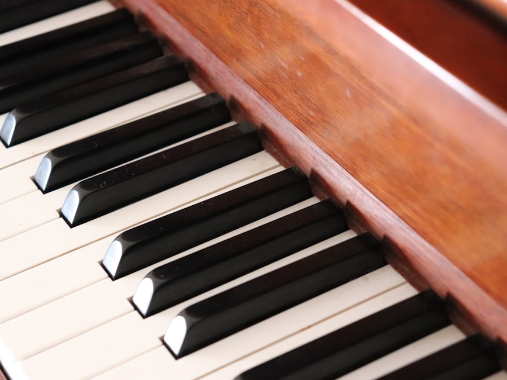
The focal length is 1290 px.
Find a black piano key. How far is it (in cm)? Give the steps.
Pixel: (277, 292)
Edges: (166, 341), (379, 247)
Span in the image = √((379 − 166)² + (341 − 247)²) = 233 px
Actual span ≈ 8.8 cm
Depth = focal length × actual span ÷ span in the image = 1290 × 8.8 ÷ 233 = 48.7 cm
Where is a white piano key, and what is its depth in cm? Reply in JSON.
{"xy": [116, 296], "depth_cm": 49.5}
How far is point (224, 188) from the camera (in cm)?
53.3
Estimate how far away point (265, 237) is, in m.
0.508
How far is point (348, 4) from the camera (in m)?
0.454
